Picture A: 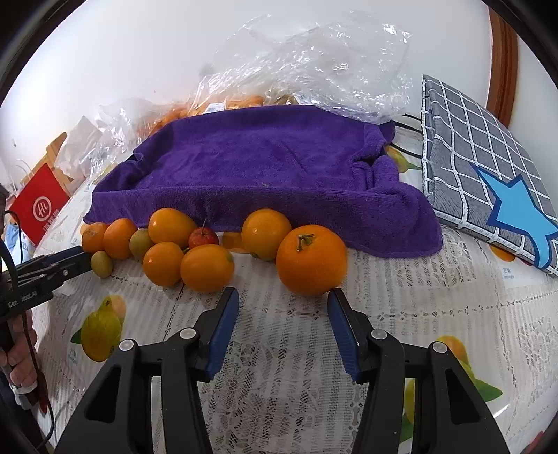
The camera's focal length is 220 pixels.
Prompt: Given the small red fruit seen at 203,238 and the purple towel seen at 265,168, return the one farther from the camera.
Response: The purple towel.

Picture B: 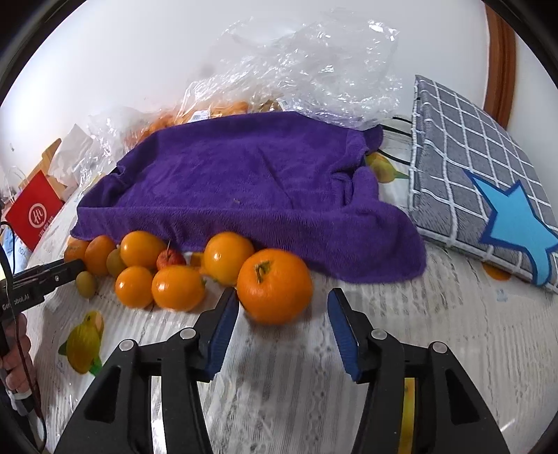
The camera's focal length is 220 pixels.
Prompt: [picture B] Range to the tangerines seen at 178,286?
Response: 12 cm.

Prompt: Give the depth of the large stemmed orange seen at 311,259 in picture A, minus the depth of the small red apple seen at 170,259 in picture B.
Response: -3 cm.

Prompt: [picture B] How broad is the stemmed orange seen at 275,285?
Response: 4 cm.

